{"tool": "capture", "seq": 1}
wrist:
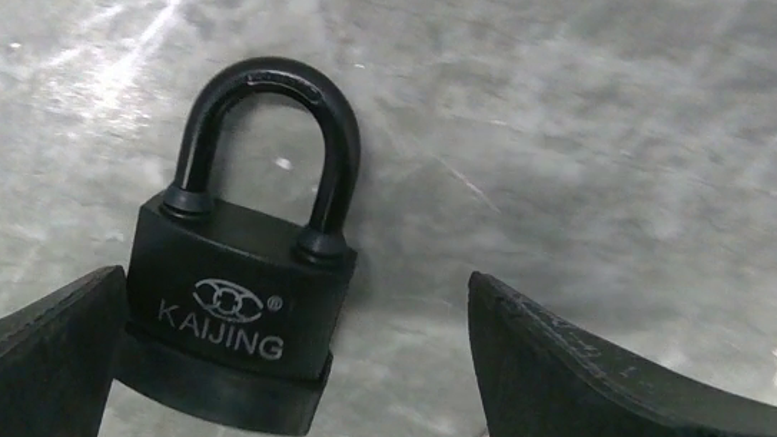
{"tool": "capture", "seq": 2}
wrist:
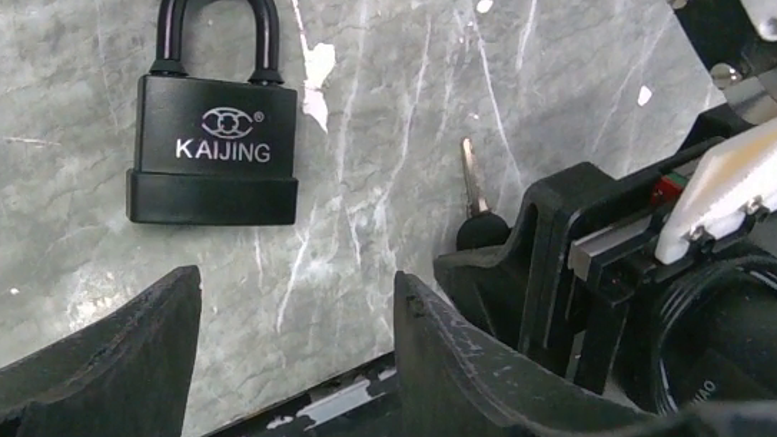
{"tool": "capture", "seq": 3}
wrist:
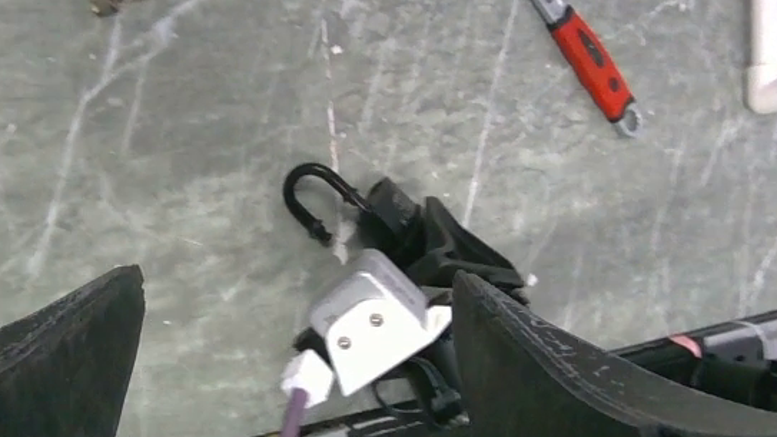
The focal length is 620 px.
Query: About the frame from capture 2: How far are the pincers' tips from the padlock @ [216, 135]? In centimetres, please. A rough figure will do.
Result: 7
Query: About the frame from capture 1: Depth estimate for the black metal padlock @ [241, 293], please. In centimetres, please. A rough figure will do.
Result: 14
